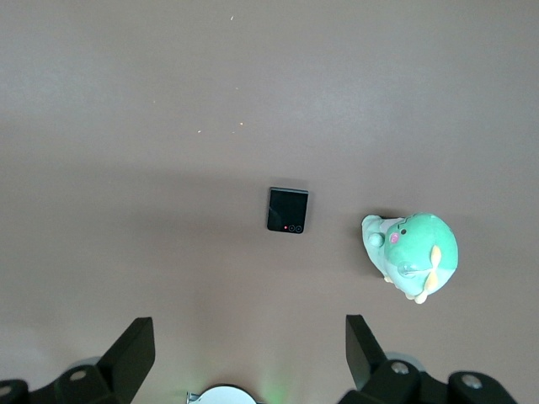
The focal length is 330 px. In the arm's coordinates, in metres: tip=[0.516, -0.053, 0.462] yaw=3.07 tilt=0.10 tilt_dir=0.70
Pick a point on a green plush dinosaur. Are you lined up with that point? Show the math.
Green plush dinosaur: at (413, 252)
Going straight down, the gripper lands at: (281, 189)
Gap right in the image ~ 0.190 m
Gap up in the image ~ -0.066 m
Image right, in the arm's axes = (cos(yaw), sin(yaw)) = (cos(3.07), sin(3.07)) = (-0.997, 0.072)
Image up, in the arm's axes = (-sin(yaw), cos(yaw)) = (-0.072, -0.997)
Move = gap right * image right + gap up * image up = 0.190 * (-0.997, 0.072) + (-0.066) * (-0.072, -0.997) = (-0.185, 0.079) m
Target = tip + move = (0.516, -0.053) + (-0.185, 0.079) = (0.331, 0.026) m
Distance to move = sqrt((-0.185)**2 + 0.079**2) = 0.201 m
Lined up (within 0.02 m)? 0.201 >= 0.02, so no
